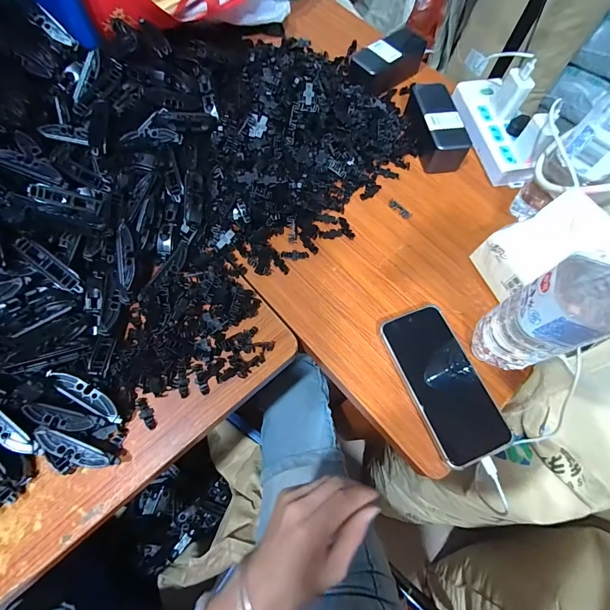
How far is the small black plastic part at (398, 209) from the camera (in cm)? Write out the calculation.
Edges: (389, 201), (410, 218)
Actual span ~ 3.8 cm
Span in the image = sqrt((410 - 389)**2 + (218 - 201)**2) = 27 px
Focal length ~ 340 px
Depth = focal length * actual span / span in the image = 340 * 3.8 / 27 = 47.9 cm
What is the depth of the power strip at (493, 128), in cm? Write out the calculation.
Edges: (473, 80), (510, 184)
Actual span ~ 16.8 cm
Span in the image = sqrt((510 - 473)**2 + (184 - 80)**2) = 110 px
Depth = focal length * actual span / span in the image = 340 * 16.8 / 110 = 51.9 cm
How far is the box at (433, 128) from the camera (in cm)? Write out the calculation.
Edges: (418, 84), (453, 172)
Actual span ~ 14.1 cm
Span in the image = sqrt((453 - 418)**2 + (172 - 84)**2) = 95 px
Depth = focal length * actual span / span in the image = 340 * 14.1 / 95 = 50.5 cm
